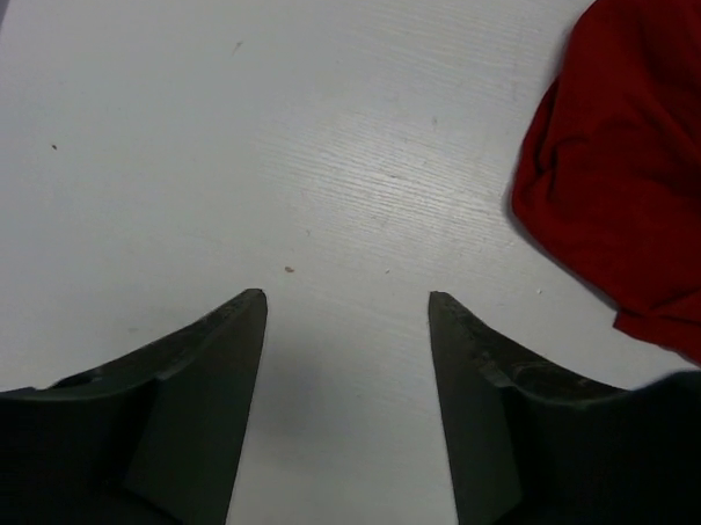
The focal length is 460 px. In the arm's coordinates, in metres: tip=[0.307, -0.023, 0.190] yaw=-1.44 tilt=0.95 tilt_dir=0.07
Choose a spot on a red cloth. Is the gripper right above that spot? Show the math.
Red cloth: pixel (627, 189)
Where the gripper would land: (335, 290)
Gap right in the picture ≈ 0.210 m
Gap up in the picture ≈ 0.074 m
Picture right, in the arm's axes = (cos(yaw), sin(yaw)) = (cos(-1.44), sin(-1.44)) = (0.130, -0.991)
Picture up, in the arm's axes = (-sin(yaw), cos(yaw)) = (0.991, 0.130)
Move = gap right × picture right + gap up × picture up = 0.210 × (0.130, -0.991) + 0.074 × (0.991, 0.130) = (0.101, -0.198) m
Goal = tip + move = (0.307, -0.023) + (0.101, -0.198) = (0.408, -0.221) m
Length of the move = √(0.101² + (-0.198)²) = 0.222 m
Lined up (within 0.02 m)? 0.222 ≥ 0.02, so no
